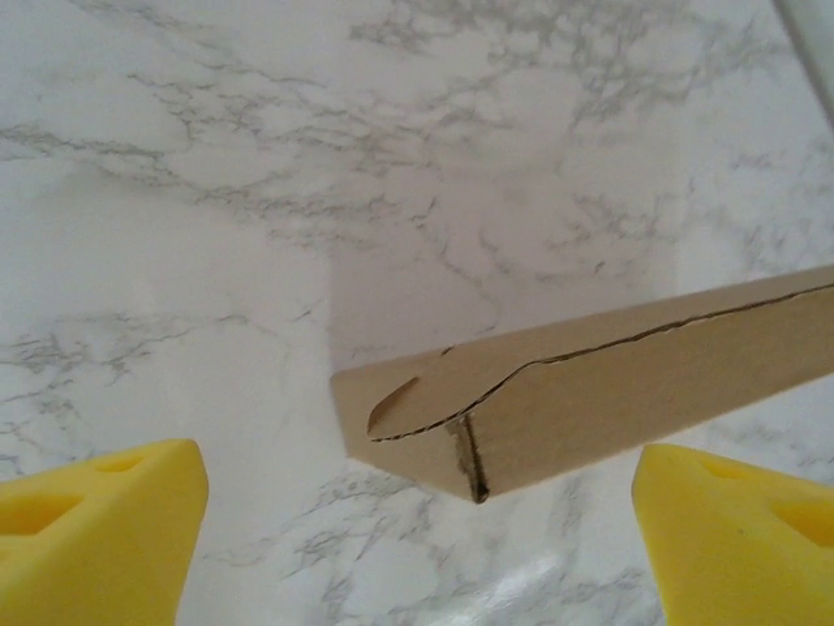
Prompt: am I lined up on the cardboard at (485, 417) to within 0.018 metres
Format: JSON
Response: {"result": false}

